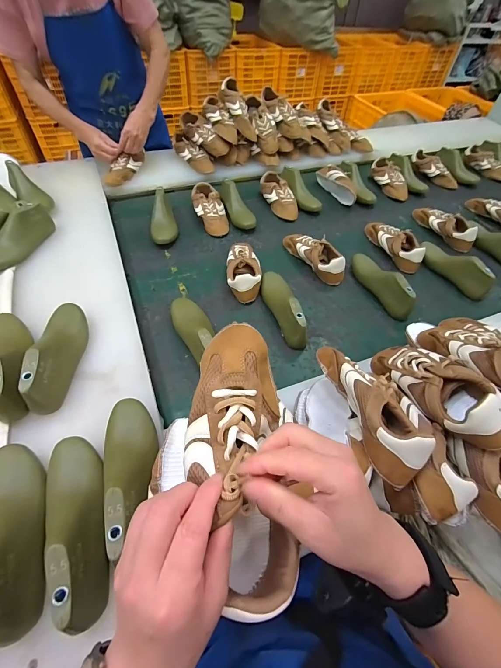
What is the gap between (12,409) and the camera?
1.609 feet

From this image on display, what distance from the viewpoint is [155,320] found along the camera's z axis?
722 millimetres

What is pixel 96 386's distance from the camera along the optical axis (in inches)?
22.32

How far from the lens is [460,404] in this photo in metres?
0.445

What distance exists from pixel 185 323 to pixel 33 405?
31.9 cm

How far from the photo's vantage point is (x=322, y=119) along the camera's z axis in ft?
4.039

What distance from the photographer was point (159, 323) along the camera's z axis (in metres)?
0.717

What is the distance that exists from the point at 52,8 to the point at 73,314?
89.3 centimetres

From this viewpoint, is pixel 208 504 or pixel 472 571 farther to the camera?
pixel 472 571

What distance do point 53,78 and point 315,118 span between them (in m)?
0.926

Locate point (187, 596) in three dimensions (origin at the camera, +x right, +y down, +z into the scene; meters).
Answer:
(-0.035, 0.145, 0.170)

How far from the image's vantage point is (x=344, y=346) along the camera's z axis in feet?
2.332

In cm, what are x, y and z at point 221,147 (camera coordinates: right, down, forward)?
(-10.1, -64.8, 106.7)

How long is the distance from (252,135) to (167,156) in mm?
313

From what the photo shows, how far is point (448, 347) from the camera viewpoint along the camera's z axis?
46.8cm

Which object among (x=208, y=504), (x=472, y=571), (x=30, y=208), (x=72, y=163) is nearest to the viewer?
(x=208, y=504)

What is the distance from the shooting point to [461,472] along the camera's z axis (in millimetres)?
425

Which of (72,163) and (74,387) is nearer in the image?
(74,387)

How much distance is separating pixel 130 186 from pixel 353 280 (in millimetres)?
787

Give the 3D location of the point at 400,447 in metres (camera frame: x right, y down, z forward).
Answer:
(0.171, 0.130, 0.350)

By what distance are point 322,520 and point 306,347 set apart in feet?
1.679

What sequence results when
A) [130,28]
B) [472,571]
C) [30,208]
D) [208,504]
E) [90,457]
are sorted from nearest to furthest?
[208,504] → [90,457] → [472,571] → [30,208] → [130,28]

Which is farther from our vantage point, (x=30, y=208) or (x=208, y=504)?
(x=30, y=208)
